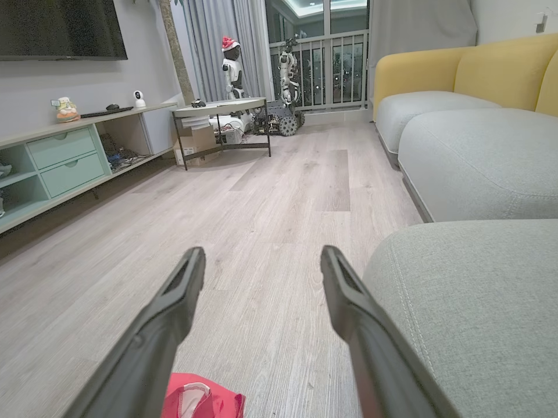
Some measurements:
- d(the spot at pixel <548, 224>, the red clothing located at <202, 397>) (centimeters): 60
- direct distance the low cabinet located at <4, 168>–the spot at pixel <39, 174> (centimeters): 14
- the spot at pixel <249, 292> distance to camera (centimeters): 92
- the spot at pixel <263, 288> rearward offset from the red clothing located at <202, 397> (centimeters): 49
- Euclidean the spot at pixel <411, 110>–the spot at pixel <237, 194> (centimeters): 110
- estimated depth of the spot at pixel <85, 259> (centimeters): 121
